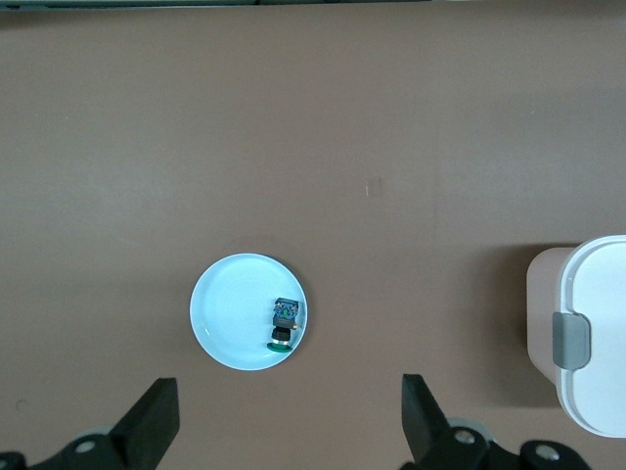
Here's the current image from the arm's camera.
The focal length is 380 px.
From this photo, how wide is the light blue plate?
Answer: 184 mm
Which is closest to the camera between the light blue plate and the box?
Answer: the box
